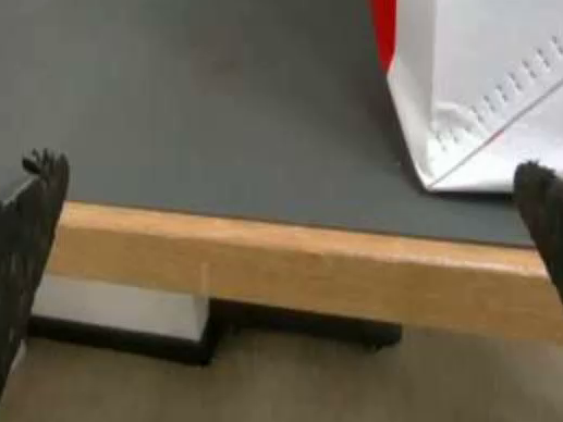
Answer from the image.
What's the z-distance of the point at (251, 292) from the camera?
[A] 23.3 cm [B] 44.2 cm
A
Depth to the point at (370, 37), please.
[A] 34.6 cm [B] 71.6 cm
A
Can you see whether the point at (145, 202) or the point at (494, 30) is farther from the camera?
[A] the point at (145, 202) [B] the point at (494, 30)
A
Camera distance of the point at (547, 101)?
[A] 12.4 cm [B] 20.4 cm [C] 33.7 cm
B
